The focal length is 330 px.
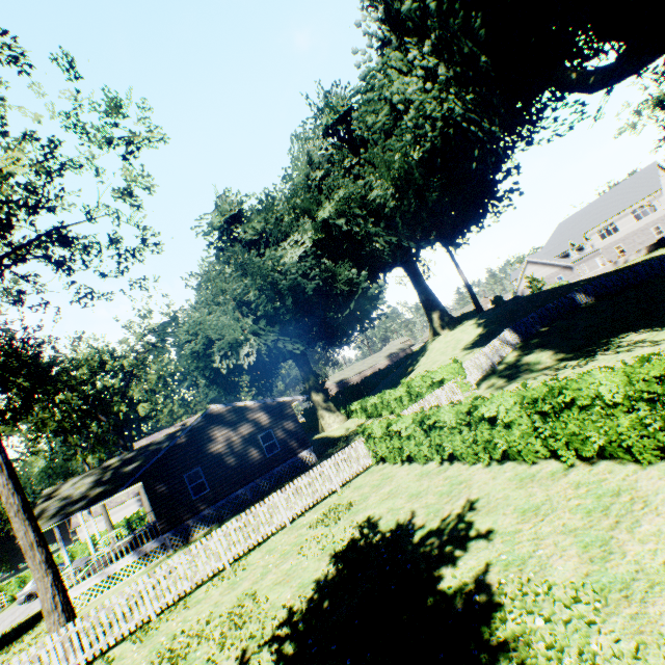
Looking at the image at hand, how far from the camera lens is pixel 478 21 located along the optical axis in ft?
37.5

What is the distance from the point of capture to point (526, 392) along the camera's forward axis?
788 cm

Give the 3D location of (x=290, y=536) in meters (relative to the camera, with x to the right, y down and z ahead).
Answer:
(-1.53, 7.42, 12.09)

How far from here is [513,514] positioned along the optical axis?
690 cm

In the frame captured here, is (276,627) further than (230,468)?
No

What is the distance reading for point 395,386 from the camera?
37375 millimetres

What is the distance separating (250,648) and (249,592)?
265cm

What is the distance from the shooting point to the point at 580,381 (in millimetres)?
7258

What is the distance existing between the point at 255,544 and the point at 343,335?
23935mm

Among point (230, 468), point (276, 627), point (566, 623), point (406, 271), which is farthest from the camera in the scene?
point (406, 271)

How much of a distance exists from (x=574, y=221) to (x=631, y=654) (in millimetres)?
73874

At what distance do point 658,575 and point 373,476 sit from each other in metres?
10.5

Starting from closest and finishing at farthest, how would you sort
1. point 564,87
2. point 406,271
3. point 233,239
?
1. point 564,87
2. point 233,239
3. point 406,271

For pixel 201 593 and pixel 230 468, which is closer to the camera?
pixel 201 593

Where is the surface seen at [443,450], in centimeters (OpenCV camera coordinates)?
(381, 406, 1144)

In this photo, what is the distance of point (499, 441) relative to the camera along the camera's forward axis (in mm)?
8969

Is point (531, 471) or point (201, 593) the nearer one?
point (531, 471)

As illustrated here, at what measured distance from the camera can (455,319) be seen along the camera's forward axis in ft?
128

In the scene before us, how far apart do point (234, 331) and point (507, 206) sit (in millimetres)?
28421

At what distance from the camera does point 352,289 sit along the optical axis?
2997cm

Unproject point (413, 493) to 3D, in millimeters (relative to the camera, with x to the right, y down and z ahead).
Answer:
(2526, 5036, 10430)

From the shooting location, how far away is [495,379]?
19.8 meters

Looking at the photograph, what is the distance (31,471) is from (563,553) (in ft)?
317
